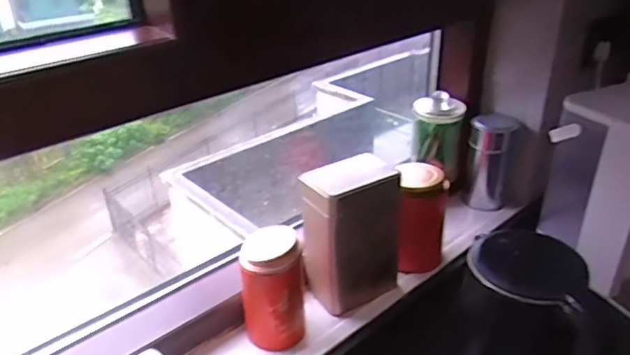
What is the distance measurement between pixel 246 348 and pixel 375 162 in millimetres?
321

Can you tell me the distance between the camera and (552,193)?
3.271ft

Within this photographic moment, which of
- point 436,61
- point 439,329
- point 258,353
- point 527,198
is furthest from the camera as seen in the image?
point 527,198

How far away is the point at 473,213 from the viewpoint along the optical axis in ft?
3.42

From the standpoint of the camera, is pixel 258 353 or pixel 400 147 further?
pixel 400 147

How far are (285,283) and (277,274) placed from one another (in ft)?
0.07

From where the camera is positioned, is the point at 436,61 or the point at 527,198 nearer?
the point at 436,61

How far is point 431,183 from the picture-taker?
2.669ft

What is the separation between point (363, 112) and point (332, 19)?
1.509ft

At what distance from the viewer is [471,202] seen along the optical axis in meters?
1.05

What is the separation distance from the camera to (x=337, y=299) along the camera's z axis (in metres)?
0.78

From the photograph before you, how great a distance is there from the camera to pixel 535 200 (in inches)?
40.47

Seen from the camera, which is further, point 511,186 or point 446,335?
point 511,186

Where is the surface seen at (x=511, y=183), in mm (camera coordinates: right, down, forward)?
(400, 12, 1084)

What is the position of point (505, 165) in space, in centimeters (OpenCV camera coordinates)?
(36.2, -2.2, 101.3)

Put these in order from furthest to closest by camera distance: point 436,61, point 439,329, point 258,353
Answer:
point 436,61, point 439,329, point 258,353

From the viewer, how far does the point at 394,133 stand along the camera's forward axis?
1.05 metres

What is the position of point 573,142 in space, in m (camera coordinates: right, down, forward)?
(0.408, -0.056, 0.839)

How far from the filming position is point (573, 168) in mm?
911

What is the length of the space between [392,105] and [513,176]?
279mm

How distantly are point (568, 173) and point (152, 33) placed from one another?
0.73 m

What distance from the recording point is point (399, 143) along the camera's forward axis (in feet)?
3.45

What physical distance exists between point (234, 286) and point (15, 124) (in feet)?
1.37
